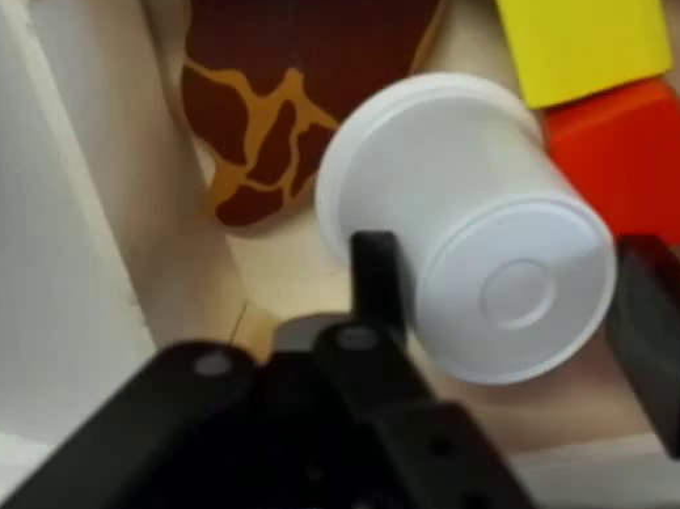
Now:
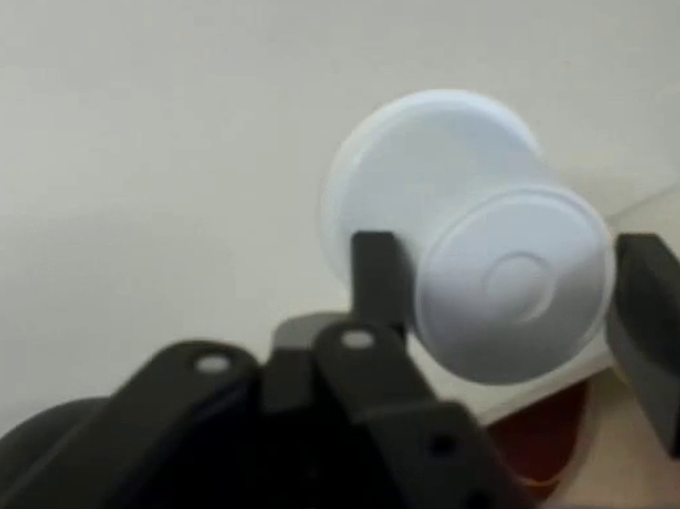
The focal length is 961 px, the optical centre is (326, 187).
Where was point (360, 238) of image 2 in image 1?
on the gripper
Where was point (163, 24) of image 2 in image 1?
out of view
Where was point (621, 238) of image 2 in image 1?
on the gripper
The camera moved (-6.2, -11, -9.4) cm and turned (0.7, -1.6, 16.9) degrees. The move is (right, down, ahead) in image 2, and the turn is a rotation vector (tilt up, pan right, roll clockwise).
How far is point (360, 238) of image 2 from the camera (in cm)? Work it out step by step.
In image 1: it moves with the camera, so can't triangulate
Depth by eye ≈ 16.0 cm
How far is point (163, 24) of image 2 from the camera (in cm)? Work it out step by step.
In image 1: out of view, so can't triangulate
Depth by eye ≈ 27.2 cm
